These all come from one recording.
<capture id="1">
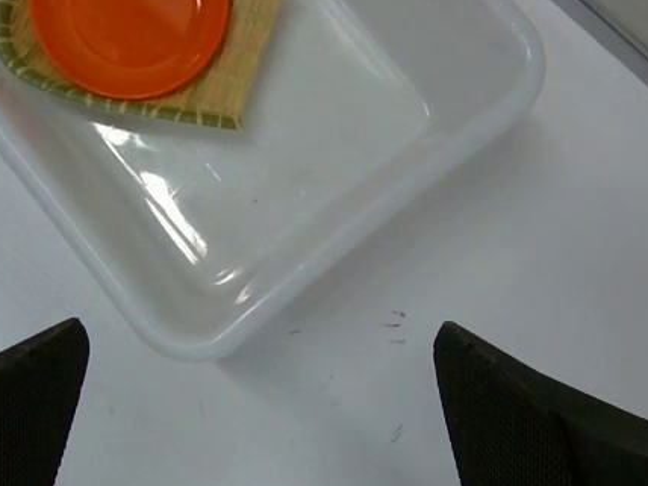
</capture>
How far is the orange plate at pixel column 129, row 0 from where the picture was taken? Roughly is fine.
Roughly 45 centimetres
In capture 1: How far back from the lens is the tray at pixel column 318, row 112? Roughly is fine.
Roughly 49 centimetres
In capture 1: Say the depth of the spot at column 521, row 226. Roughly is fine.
Roughly 51 centimetres
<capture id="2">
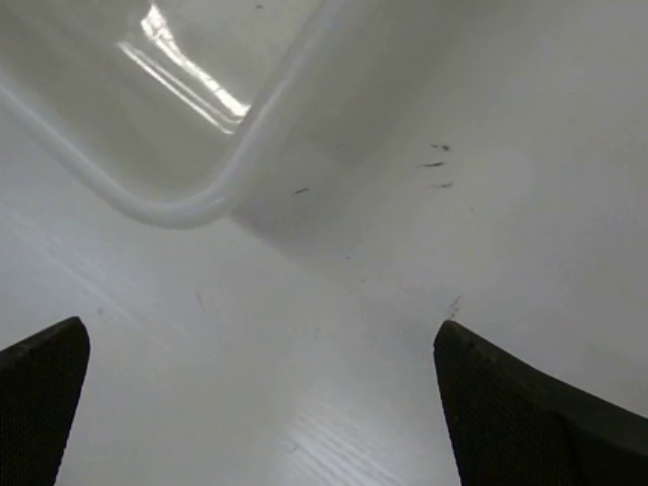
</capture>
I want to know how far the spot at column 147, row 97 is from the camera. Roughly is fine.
Roughly 37 centimetres
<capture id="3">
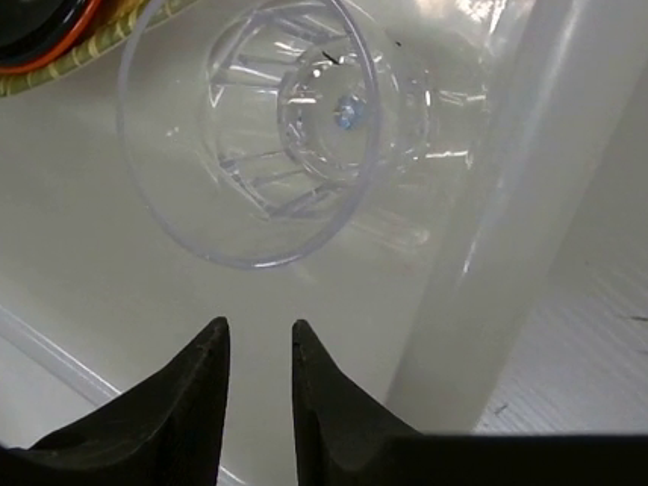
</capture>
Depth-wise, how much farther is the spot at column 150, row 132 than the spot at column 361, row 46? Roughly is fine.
Roughly 6 centimetres
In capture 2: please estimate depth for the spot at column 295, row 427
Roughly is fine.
Roughly 39 centimetres
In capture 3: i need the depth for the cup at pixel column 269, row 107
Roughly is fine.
Roughly 25 centimetres
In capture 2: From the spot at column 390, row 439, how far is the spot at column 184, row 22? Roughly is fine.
Roughly 29 centimetres
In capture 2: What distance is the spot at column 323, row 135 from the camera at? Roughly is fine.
Roughly 36 centimetres
